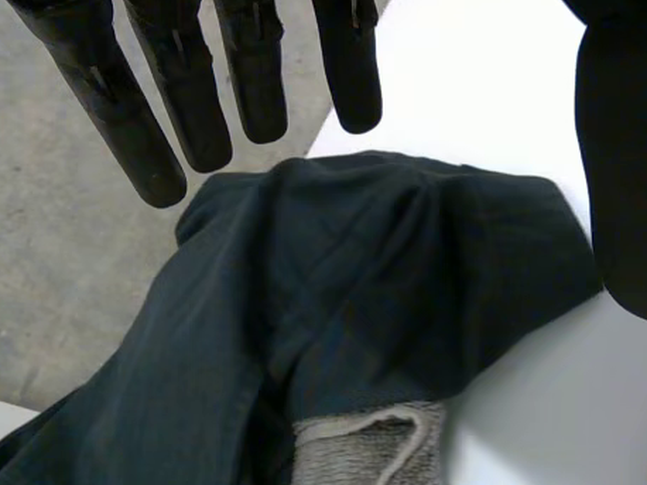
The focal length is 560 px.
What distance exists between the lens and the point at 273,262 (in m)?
0.25

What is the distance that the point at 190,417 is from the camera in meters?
0.23

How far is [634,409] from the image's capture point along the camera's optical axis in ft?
0.53

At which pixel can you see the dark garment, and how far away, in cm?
(321, 307), 23.3 cm

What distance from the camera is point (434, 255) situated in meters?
0.22

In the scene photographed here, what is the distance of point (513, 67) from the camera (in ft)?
1.00

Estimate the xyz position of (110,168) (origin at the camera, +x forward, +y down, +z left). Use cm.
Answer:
(51.3, -6.5, 19.1)

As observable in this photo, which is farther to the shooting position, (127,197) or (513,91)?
(127,197)

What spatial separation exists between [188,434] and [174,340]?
0.143 ft

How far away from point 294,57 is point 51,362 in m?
0.38

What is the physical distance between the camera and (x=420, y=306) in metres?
0.22

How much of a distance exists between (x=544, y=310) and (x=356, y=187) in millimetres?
95

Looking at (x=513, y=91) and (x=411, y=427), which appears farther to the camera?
(x=513, y=91)

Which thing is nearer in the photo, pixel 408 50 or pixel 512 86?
pixel 512 86

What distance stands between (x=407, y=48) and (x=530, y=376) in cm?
30.2

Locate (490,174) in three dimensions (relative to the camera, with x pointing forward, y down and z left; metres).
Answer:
(0.230, -0.028, -0.070)

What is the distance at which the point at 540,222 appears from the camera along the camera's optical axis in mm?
203

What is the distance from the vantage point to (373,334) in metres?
0.22
